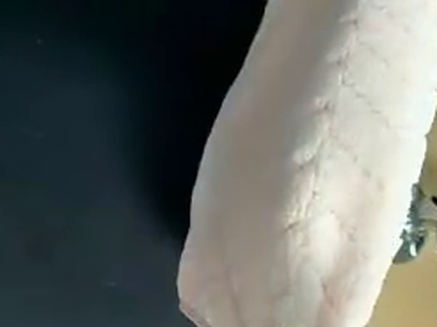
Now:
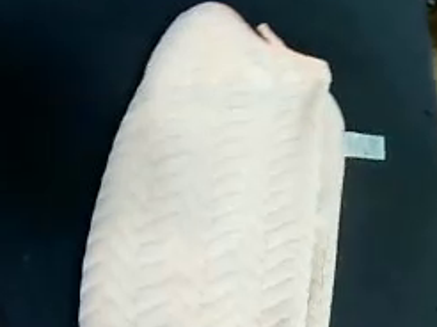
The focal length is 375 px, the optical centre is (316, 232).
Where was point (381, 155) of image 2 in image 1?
hidden
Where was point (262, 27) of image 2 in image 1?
out of view
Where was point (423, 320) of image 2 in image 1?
hidden
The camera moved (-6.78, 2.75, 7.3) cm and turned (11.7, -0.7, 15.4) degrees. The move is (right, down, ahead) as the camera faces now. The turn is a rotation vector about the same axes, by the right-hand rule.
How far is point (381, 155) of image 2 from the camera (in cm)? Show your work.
Match in image 1: hidden, so can't triangulate
Depth ≈ 43.0 cm
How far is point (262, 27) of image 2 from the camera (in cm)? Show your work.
Match in image 1: out of view, so can't triangulate
Depth ≈ 36.7 cm
